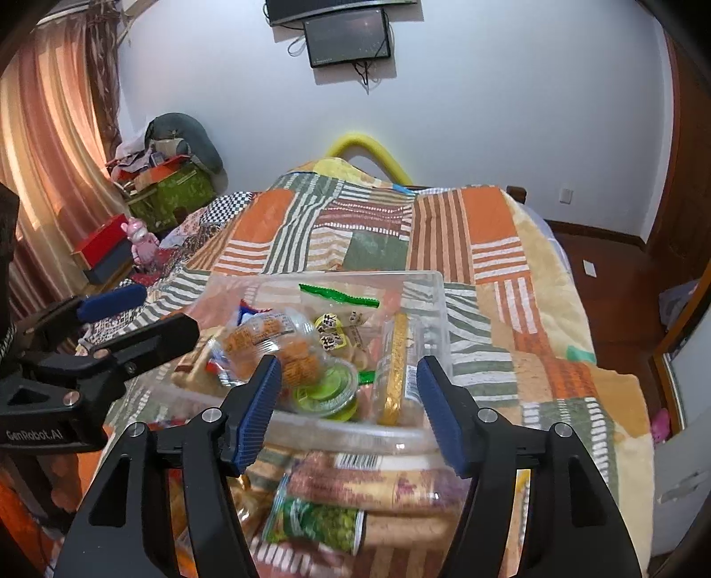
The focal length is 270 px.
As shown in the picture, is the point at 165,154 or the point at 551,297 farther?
the point at 165,154

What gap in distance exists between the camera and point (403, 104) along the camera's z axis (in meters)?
1.119

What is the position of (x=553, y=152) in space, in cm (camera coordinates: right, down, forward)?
(113.9, -79.3, 104.3)

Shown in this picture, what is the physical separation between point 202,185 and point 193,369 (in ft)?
5.575

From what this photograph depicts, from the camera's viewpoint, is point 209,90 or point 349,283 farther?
point 209,90

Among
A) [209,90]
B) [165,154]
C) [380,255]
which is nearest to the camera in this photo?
[380,255]

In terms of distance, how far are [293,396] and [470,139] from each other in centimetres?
148.6

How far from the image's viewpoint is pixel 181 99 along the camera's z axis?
118.8 cm

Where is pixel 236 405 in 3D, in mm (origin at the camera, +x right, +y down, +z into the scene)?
(-37, 36, 80)

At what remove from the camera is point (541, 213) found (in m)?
1.322

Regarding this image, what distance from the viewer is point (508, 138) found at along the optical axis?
3.577ft

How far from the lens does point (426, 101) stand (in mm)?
1077

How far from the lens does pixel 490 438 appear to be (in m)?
0.062

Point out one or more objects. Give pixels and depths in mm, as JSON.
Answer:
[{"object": "jelly cup", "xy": [327, 389], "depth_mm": 185}, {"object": "gold-edged packet", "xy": [396, 369], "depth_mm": 209}, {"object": "pink toy", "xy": [142, 240], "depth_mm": 850}, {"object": "green pea packet", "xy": [316, 520], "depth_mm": 136}]

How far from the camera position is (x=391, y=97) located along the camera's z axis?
110.3 cm

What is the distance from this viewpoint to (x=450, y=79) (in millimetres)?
962

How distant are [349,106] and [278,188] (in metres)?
0.869

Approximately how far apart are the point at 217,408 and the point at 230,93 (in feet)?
5.767
